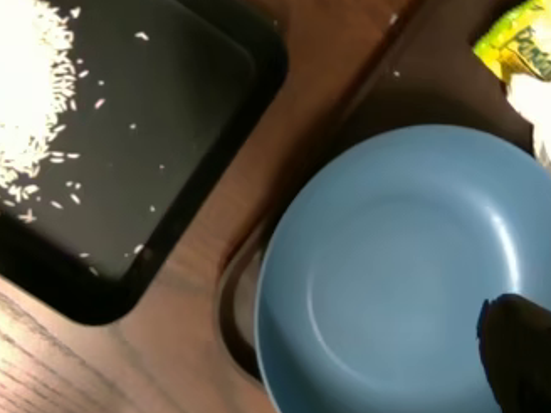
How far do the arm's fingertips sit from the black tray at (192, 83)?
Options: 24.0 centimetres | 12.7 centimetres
24.0 centimetres
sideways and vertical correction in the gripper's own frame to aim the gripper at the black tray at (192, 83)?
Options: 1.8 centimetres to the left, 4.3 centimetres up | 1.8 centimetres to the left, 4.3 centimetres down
1.8 centimetres to the left, 4.3 centimetres down
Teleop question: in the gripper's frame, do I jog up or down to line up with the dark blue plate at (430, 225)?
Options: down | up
down
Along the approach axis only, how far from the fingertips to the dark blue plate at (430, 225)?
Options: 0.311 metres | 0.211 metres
0.211 metres
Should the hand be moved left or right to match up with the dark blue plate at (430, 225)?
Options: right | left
right
